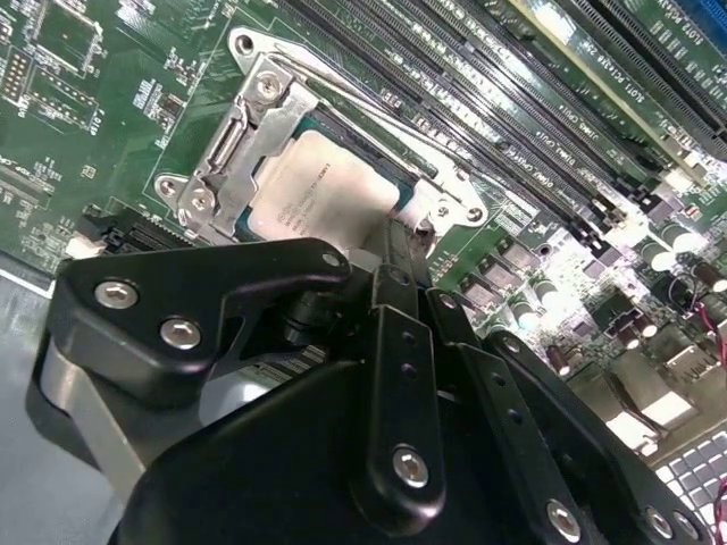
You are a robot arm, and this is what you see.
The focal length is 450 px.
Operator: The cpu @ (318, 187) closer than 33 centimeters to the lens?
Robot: Yes
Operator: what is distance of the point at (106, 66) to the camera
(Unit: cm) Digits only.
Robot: 14.1
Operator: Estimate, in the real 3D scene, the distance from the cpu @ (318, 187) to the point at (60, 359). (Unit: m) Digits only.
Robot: 0.097
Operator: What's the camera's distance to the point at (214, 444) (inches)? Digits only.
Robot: 2.5
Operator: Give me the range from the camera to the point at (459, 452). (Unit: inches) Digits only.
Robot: 3.2
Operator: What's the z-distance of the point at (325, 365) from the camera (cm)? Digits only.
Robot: 8.9
